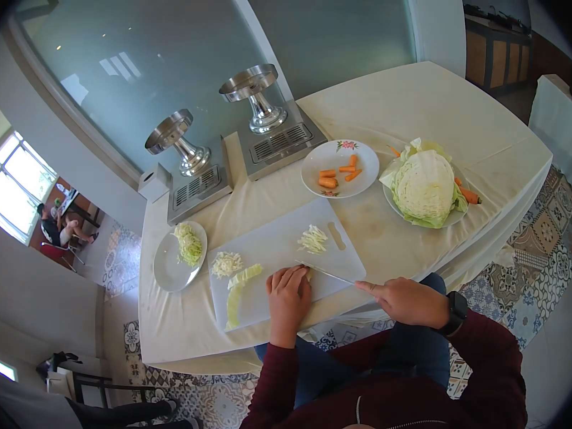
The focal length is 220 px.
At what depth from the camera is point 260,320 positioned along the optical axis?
43.9cm

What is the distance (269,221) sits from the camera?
57.4cm

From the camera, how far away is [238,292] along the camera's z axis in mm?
457

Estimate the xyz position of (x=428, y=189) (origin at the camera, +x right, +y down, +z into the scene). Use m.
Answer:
(0.278, -0.050, 0.362)

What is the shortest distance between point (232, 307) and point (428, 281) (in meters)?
0.549

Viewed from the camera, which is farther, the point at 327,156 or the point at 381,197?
the point at 327,156

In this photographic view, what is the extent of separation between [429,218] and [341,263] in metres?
0.206

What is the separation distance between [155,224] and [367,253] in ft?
2.552

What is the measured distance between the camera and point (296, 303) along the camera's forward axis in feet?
1.273

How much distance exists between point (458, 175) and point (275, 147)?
53.3 cm

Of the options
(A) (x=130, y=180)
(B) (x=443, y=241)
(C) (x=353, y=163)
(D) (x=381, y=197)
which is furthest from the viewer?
(A) (x=130, y=180)

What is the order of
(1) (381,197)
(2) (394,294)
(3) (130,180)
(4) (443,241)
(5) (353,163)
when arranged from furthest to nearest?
1. (3) (130,180)
2. (5) (353,163)
3. (1) (381,197)
4. (4) (443,241)
5. (2) (394,294)

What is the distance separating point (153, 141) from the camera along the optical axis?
693 mm

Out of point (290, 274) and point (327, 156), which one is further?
point (327, 156)

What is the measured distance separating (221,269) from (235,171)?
0.347 meters

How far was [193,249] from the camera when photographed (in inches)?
22.04

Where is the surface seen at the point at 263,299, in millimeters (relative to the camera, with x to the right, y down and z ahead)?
(-48, 184, 454)

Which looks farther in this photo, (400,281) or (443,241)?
(443,241)

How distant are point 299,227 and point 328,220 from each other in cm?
7.0

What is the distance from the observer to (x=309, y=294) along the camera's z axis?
1.332ft

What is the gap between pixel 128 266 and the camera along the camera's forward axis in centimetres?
187.8

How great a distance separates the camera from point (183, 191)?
715mm

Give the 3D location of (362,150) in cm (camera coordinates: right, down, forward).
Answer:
(20.9, -17.5, 55.5)
